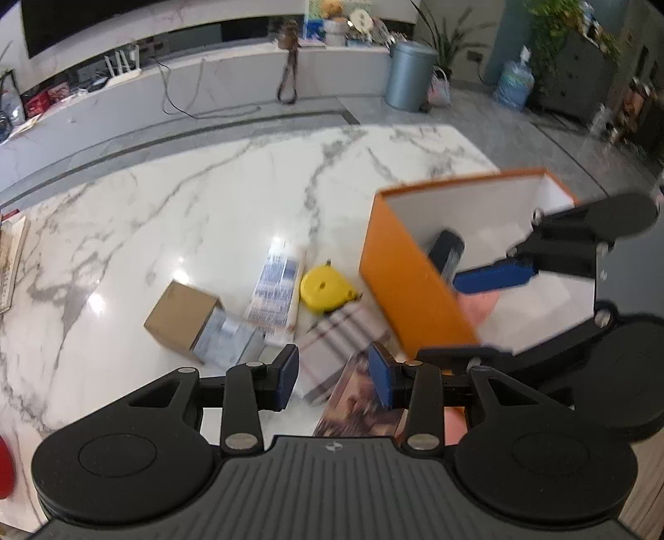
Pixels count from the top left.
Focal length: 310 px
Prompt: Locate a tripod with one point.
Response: tripod not found

Prompt: Please compute the straight-line distance between the spot at (426, 64) and the blue-and-white packet at (276, 289). (Unit: cm)
Response: 161.5 centimetres

Prompt: quick q: the grey bin at (409, 77) farther from cam than the spot at (115, 188)? Yes or no?
Response: yes

Prompt: Find the distance between the spot at (491, 87) and the camera. (Unit: cm)
Response: 201.5 centimetres

Prompt: Where in the image do you see a cardboard box, and how far from the camera (in cm)?
Response: (183, 318), 25.3 centimetres

